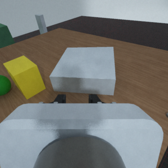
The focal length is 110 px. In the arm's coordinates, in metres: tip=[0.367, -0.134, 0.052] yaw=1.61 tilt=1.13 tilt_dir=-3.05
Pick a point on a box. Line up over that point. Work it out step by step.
Box: pixel (85, 71)
Spot straight below the gripper: (82, 133)
Offset right in the image ≈ 0.017 m
Offset up in the image ≈ 0.126 m
Image right, in the arm's axes = (cos(yaw), sin(yaw)) = (cos(1.61), sin(1.61)) = (-0.039, 0.999)
Image up, in the arm's axes = (-sin(yaw), cos(yaw)) = (-0.999, -0.039)
Move = offset right × image right + offset up × image up = 0.017 × (-0.039, 0.999) + 0.126 × (-0.999, -0.039) = (-0.127, 0.012) m
New position = tip + move = (0.367, -0.134) + (-0.127, 0.012) = (0.240, -0.122) m
Distance to move = √((-0.127)² + 0.012²) = 0.128 m
Already lined up (within 0.02 m)? 0.128 ≥ 0.02, so no
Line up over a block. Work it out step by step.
Block: pixel (25, 76)
Spot straight below the gripper: (82, 133)
Offset right in the image ≈ -0.122 m
Offset up in the image ≈ 0.112 m
Image right, in the arm's axes = (cos(yaw), sin(yaw)) = (cos(1.61), sin(1.61)) = (-0.039, 0.999)
Image up, in the arm's axes = (-sin(yaw), cos(yaw)) = (-0.999, -0.039)
Move = offset right × image right + offset up × image up = -0.122 × (-0.039, 0.999) + 0.112 × (-0.999, -0.039) = (-0.107, -0.126) m
New position = tip + move = (0.367, -0.134) + (-0.107, -0.126) = (0.260, -0.260) m
Distance to move = √((-0.107)² + (-0.126)²) = 0.165 m
Already lined up (within 0.02 m)? 0.165 ≥ 0.02, so no
